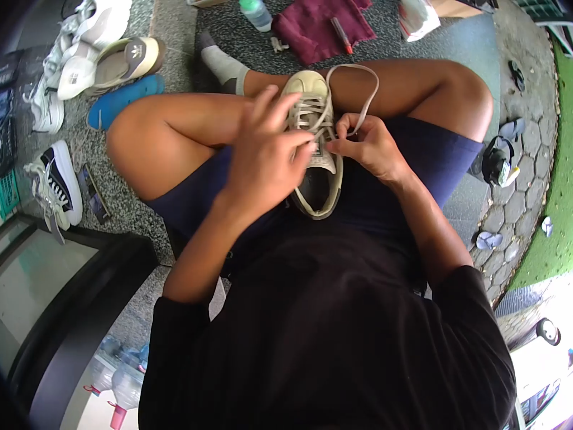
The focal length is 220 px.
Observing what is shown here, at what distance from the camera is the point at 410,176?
0.269 meters

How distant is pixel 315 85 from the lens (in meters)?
0.306

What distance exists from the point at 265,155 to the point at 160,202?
219 mm

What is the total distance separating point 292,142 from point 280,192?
61 mm

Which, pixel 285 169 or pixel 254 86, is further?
pixel 254 86

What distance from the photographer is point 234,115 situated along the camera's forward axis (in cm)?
30.1

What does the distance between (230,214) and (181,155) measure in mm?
134

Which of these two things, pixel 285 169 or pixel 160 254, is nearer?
pixel 285 169

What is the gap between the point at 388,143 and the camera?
0.884ft

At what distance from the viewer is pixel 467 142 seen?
236 millimetres

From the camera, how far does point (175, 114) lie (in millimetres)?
271

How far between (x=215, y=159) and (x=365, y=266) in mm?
278

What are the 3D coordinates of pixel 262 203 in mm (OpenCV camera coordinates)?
(-28, -13, 257)

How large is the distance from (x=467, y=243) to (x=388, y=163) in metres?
0.777

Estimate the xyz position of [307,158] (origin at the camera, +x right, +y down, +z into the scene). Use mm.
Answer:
(28, -74, 284)

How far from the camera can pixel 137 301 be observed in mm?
607

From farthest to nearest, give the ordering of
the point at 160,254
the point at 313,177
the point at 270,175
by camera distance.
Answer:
the point at 160,254 → the point at 313,177 → the point at 270,175

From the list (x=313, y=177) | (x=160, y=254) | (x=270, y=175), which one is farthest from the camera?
(x=160, y=254)

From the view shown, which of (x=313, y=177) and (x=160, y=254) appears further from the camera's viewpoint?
(x=160, y=254)

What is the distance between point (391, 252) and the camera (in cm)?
33.9

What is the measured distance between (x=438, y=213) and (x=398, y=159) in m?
0.109

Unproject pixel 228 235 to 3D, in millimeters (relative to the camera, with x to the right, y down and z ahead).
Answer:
(-73, 25, 267)

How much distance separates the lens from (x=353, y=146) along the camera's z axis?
27.5 cm
